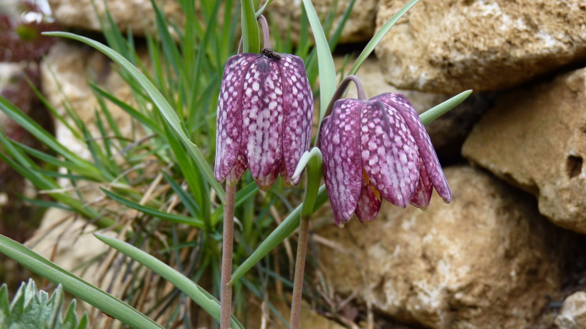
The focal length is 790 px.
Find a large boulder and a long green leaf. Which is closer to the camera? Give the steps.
Large boulder: at (451, 258), depth: about 31.0 cm
Long green leaf: at (322, 199), depth: about 22.5 cm
Depths: 22.5 < 31.0
Closer: long green leaf
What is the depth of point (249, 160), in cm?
20.5
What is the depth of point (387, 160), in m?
0.20
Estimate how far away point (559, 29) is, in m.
0.27
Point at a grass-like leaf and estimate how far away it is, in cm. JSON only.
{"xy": [157, 102], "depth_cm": 22.8}
